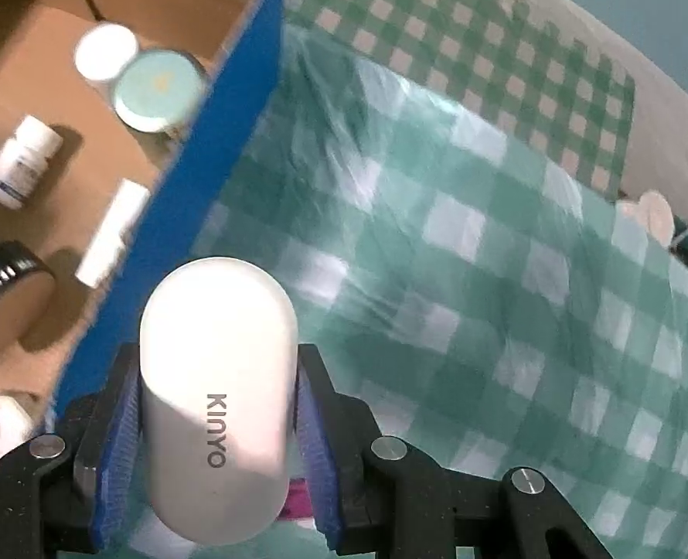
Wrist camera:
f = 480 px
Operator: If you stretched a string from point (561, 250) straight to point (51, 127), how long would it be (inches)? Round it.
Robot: 12
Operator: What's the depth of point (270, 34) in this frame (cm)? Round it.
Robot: 18
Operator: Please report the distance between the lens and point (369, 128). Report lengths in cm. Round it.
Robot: 26
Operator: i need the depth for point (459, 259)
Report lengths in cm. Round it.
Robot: 26
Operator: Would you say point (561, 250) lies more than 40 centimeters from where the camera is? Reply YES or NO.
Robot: NO
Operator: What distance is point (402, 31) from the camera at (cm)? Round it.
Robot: 63
